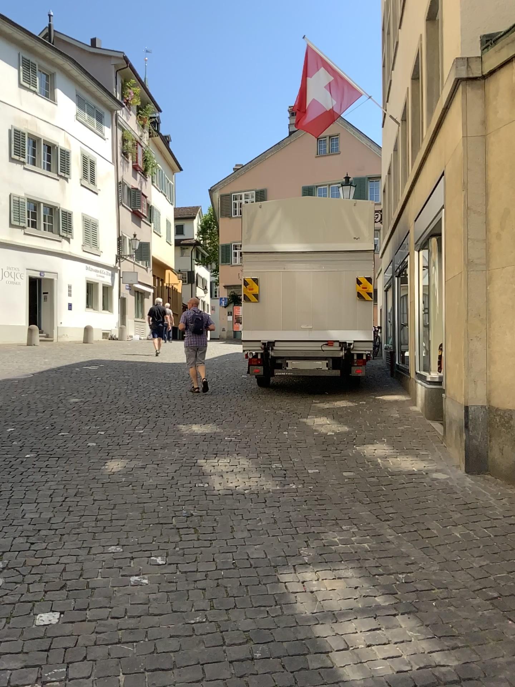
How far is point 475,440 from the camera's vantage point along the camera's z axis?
4914mm

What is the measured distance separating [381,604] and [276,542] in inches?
35.3

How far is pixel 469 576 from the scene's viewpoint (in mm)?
3230

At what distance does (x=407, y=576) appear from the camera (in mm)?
3234

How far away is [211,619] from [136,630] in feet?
1.17

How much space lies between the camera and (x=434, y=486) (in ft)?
15.4

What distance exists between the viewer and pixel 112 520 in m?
3.98

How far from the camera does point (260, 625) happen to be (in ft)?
8.96

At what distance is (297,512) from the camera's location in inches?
165

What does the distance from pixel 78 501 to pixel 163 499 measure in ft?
2.11

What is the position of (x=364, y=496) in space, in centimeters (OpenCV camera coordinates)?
(84, 122, 451)

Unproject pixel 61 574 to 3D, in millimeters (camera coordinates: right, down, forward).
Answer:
(-1100, 1300, 3191)

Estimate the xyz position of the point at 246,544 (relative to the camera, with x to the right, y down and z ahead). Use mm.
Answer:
(-75, 1292, 3633)

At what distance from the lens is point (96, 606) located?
113 inches

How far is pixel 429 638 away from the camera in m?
2.65
